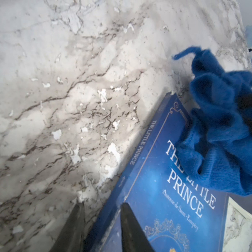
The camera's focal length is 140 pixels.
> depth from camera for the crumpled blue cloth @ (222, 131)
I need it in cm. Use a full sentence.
From the lens, the crumpled blue cloth @ (222, 131) is about 14.1 centimetres away.
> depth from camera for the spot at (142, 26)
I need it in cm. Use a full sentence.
From the lens, the spot at (142, 26) is about 15.6 centimetres away.
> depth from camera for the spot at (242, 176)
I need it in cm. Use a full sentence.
From the lens, the spot at (242, 176) is about 14.9 centimetres away.
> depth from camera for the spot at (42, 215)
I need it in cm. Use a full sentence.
From the lens, the spot at (42, 215) is about 7.3 centimetres away.
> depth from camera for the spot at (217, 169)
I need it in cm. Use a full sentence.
From the lens, the spot at (217, 169) is about 14.7 centimetres away.
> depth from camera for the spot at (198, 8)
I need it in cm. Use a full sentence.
From the lens, the spot at (198, 8) is about 26.5 centimetres away.
